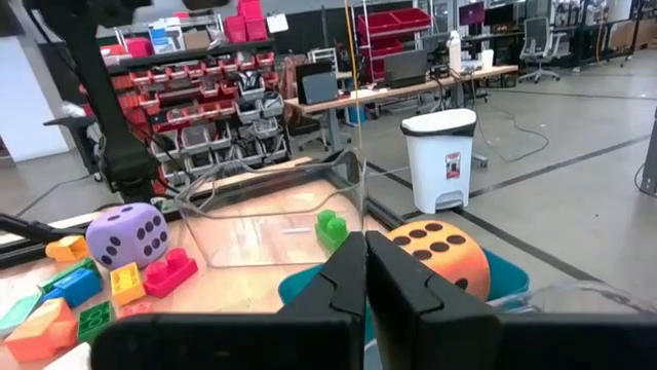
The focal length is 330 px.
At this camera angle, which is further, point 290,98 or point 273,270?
point 290,98

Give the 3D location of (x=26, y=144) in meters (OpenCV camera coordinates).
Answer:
(-3.985, -0.539, 4.305)

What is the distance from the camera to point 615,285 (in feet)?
4.621

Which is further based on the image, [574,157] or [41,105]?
[41,105]

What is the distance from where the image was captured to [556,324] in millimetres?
34

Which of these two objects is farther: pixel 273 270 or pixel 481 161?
pixel 481 161

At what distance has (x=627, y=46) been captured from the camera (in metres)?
5.614

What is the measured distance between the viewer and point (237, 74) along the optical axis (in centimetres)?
207.6

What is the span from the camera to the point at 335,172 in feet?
2.299

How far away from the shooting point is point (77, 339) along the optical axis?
0.364 metres

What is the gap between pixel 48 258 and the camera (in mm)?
568

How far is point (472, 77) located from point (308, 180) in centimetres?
224.1

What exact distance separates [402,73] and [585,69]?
499.6 centimetres

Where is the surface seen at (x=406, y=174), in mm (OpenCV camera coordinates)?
(640, -97, 2823)

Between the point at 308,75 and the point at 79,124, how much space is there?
241.8cm

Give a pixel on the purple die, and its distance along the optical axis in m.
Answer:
(129, 235), 0.469 m

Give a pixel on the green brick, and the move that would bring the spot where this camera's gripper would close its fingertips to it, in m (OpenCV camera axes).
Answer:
(331, 228), offset (-0.010, 0.035, 0.308)

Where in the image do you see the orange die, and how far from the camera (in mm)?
(441,255), 278 mm

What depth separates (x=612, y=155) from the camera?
2593 mm

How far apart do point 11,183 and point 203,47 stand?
3.879 meters
